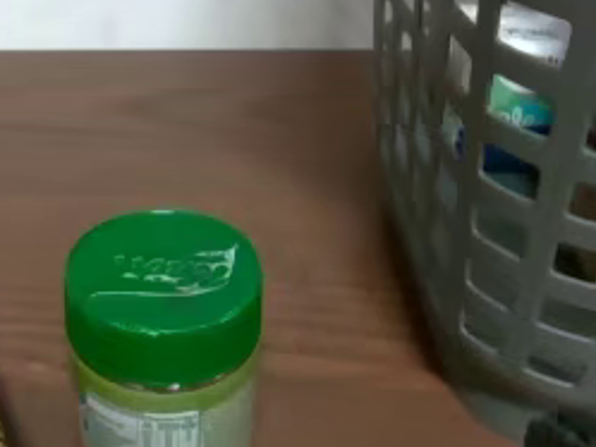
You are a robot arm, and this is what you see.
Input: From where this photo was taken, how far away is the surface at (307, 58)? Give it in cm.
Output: 60.5
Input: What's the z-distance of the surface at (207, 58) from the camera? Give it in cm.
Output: 59.5
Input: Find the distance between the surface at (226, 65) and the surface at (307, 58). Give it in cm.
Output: 6.5
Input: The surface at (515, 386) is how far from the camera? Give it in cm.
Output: 30.2
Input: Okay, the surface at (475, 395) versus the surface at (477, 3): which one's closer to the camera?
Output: surface at (477, 3)
